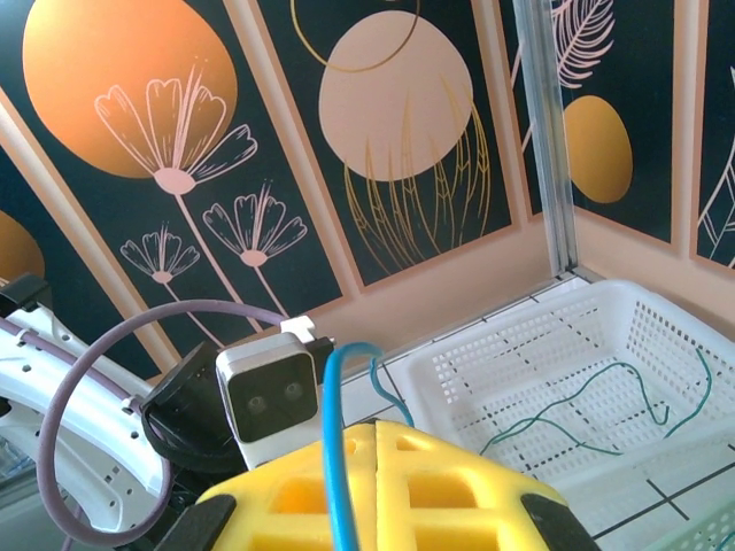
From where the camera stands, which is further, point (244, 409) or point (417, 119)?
point (417, 119)

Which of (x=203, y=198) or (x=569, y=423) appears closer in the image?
(x=569, y=423)

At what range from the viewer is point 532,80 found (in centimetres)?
74.6

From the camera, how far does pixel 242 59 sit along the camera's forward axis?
636 millimetres

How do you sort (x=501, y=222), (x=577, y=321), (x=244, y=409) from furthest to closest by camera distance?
(x=501, y=222)
(x=577, y=321)
(x=244, y=409)

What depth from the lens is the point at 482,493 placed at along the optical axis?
0.215ft

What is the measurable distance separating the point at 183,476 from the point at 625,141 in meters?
0.695

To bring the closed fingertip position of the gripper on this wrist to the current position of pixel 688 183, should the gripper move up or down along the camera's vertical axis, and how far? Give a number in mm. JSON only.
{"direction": "up", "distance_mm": 160}

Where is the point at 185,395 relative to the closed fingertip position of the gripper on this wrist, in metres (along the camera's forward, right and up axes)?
(0.179, -0.112, -0.035)

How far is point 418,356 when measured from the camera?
0.633 meters

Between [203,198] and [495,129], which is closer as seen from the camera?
[203,198]

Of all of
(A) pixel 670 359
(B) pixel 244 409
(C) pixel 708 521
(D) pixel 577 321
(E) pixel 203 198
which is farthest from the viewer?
(E) pixel 203 198

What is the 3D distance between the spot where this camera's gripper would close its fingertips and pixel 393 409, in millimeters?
638

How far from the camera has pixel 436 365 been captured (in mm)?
649

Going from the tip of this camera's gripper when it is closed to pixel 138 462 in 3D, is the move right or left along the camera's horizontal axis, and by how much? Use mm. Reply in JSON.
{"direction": "left", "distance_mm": 169}

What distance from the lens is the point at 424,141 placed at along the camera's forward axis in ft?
2.478

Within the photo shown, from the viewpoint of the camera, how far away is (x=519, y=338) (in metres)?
0.659

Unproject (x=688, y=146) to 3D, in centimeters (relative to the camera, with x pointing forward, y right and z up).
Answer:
(55.9, 40.0, 16.7)

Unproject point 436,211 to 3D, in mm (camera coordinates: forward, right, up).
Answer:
(813, 125, 123)

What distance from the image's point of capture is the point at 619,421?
562 mm

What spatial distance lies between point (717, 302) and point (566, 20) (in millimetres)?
456

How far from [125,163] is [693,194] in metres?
0.776

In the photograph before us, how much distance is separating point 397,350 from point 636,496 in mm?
447

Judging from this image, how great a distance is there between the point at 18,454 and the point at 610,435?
1.087 metres

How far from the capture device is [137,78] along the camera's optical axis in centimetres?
61.1

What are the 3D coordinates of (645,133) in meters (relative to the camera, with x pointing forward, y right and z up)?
(0.612, 0.380, 0.200)

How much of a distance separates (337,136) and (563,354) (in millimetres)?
479
